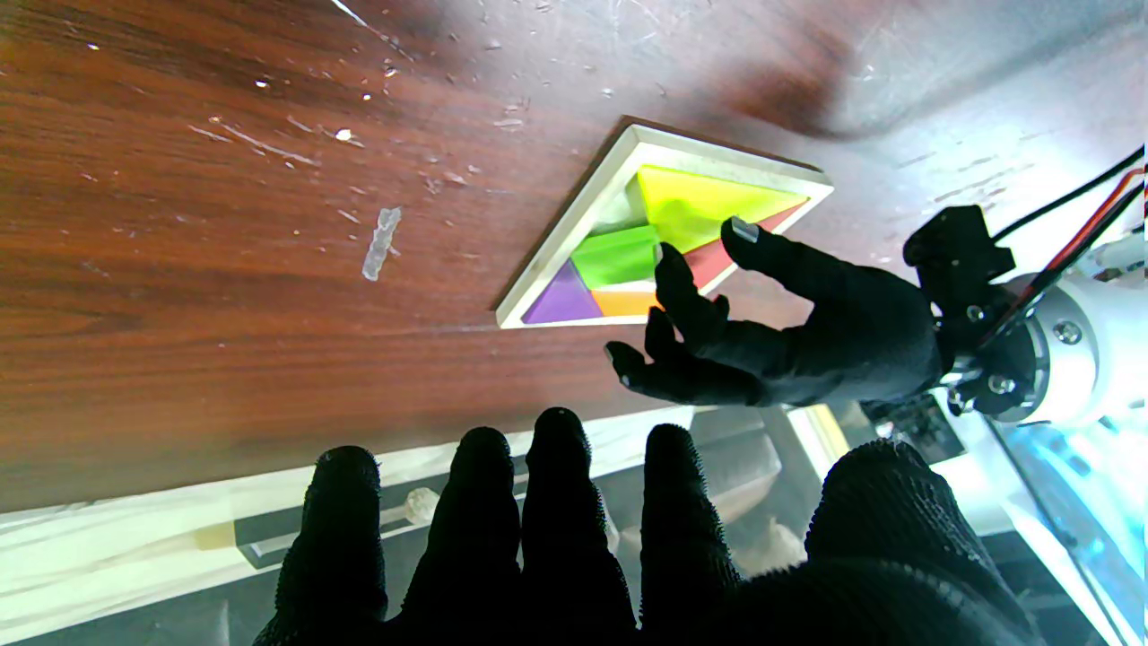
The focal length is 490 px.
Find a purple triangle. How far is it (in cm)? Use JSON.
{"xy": [563, 303], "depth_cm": 33.3}
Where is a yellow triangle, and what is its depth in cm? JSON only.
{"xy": [691, 200], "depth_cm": 27.1}
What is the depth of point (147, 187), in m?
0.169
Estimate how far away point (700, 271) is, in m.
0.357
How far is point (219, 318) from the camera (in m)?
0.247
